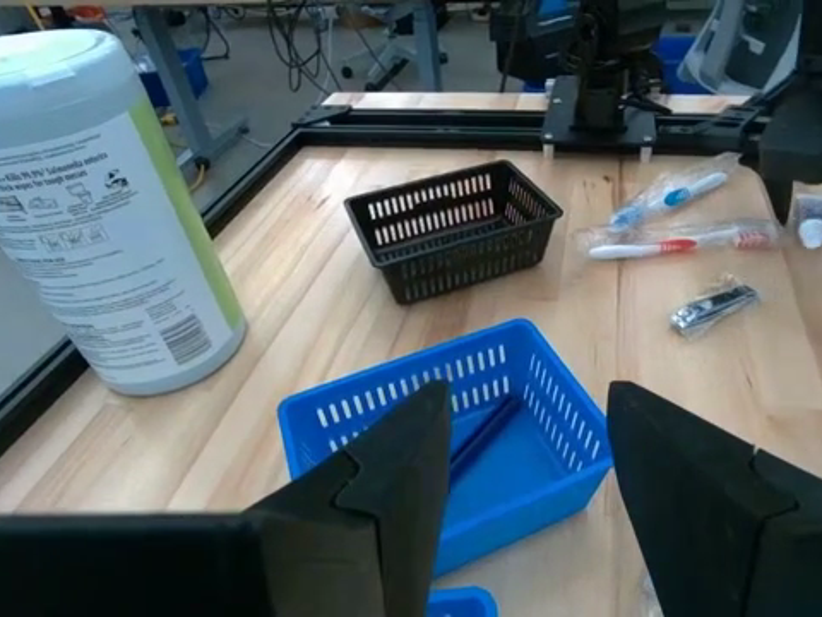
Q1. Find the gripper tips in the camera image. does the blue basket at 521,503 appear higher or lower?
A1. lower

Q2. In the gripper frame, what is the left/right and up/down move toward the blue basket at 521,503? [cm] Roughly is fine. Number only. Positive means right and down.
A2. 1, 11

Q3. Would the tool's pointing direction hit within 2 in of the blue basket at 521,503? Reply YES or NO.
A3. NO

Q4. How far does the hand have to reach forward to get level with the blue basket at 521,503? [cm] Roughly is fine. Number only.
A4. 11

